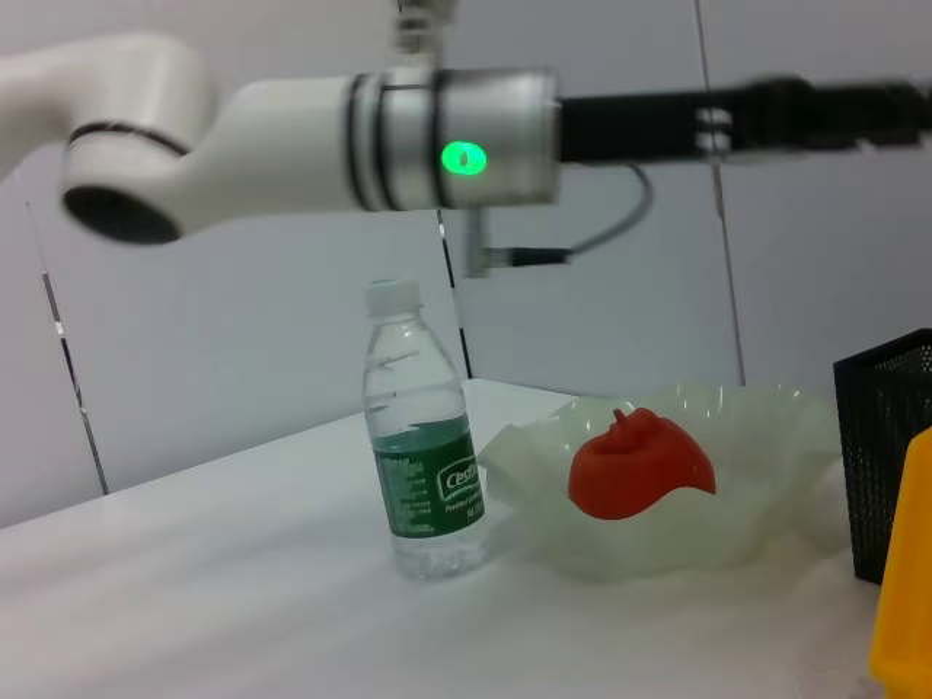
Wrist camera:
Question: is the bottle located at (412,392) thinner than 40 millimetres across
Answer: No.

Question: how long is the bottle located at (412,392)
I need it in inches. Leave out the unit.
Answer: 6.9

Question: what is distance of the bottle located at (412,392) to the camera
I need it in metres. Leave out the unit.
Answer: 0.500

